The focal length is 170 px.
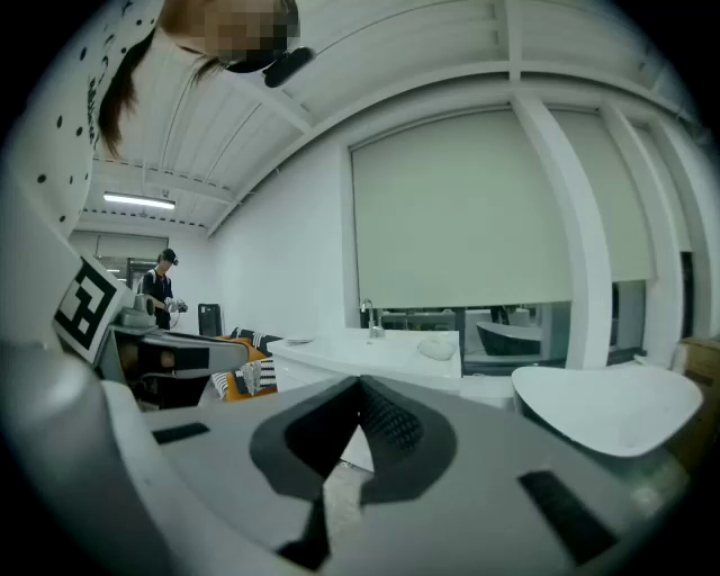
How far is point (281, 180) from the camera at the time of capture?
170.1 cm

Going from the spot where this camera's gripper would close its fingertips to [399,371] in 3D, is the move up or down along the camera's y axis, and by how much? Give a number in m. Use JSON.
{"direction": "down", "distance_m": 0.226}

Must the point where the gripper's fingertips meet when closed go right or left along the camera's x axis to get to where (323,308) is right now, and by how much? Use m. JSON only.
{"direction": "left", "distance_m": 0.312}

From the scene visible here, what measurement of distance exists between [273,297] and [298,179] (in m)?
1.290

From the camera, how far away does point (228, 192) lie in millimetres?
2058

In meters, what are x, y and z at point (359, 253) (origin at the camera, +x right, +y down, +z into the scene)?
(-0.026, -0.299, 1.395)

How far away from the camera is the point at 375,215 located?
4.333 feet

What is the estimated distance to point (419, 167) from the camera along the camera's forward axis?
113.2 centimetres

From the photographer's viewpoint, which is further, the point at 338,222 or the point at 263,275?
the point at 263,275

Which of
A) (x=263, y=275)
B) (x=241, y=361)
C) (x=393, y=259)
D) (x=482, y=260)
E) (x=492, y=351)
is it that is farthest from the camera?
(x=263, y=275)

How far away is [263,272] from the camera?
5.930 feet

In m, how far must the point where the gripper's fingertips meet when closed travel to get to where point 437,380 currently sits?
0.494

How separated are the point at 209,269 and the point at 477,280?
15.173 ft

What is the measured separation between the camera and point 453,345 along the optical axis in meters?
0.664

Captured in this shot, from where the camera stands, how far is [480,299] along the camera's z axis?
96.3 centimetres

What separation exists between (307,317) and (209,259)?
11.357 feet

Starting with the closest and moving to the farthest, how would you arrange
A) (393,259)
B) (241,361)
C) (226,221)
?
(241,361)
(393,259)
(226,221)

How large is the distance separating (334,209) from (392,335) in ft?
3.498

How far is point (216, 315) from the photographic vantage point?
251.1cm

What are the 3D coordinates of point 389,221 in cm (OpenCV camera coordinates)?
(21.3, -53.5, 126.1)

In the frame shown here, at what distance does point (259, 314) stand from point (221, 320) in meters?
1.568

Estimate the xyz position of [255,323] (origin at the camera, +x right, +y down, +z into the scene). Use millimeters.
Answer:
(-1350, 431, 1921)

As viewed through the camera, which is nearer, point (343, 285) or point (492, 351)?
point (343, 285)

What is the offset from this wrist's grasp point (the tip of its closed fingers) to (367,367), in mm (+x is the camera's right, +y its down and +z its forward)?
(24, 235, 488)

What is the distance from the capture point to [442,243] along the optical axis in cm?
107.8

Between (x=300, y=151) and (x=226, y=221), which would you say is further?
(x=226, y=221)

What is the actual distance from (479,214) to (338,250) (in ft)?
3.437
